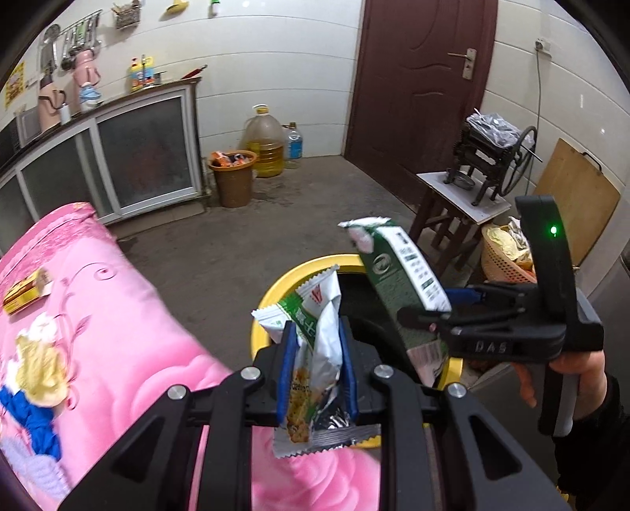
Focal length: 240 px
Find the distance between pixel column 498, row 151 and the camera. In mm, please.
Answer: 545 millimetres
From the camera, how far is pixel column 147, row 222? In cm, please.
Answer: 108.1 centimetres
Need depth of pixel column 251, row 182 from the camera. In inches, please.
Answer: 50.1 inches
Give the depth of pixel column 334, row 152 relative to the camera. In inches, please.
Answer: 76.1 inches
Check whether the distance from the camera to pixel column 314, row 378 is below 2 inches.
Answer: no
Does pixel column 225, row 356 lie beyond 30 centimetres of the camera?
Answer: yes
